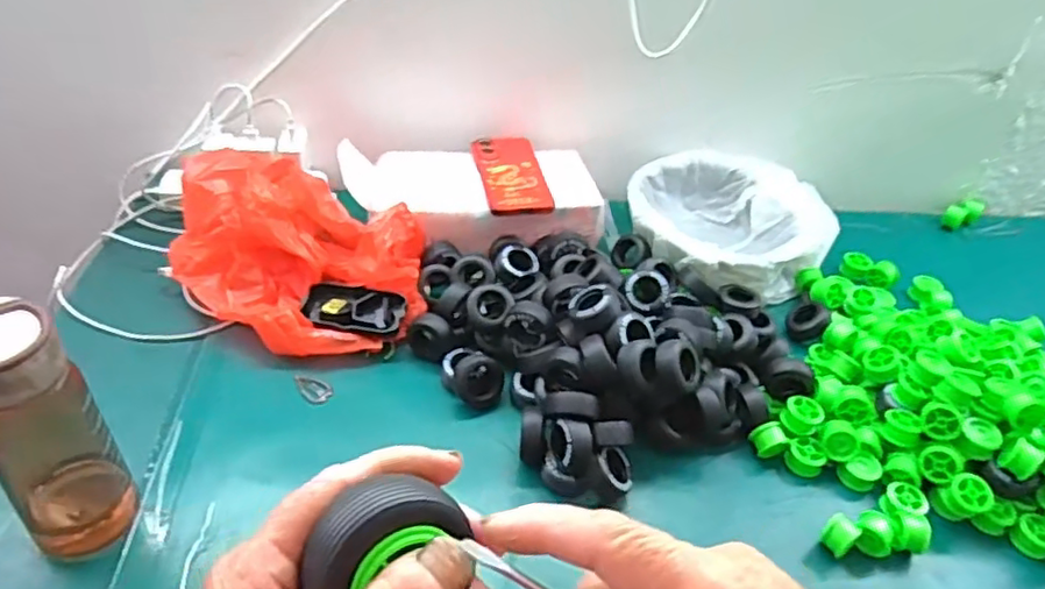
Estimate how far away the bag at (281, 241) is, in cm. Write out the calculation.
Edges: (167, 251), (423, 251)
Physical span across the view ≈ 27.9 cm
Span in the image = 423 - 167 = 256 px
Focal length ≈ 720 px
Distance = focal length * physical span / span in the image = 720 * 27.9 / 256 = 78.5 cm
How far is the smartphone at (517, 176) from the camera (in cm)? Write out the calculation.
Edges: (499, 137), (524, 213)
Physical span across the view ≈ 9.8 cm
Span in the image = sqrt((524 - 499)^2 + (213 - 137)^2) = 80 px
Distance = focal length * physical span / span in the image = 720 * 9.8 / 80 = 88.2 cm
